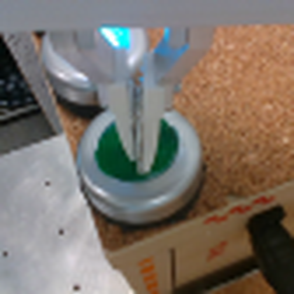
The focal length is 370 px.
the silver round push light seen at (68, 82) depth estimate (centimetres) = 21.8
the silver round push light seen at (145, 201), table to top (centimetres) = 3.8
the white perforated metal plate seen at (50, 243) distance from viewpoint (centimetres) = 65.8
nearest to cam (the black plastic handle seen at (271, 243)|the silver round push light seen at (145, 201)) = silver round push light
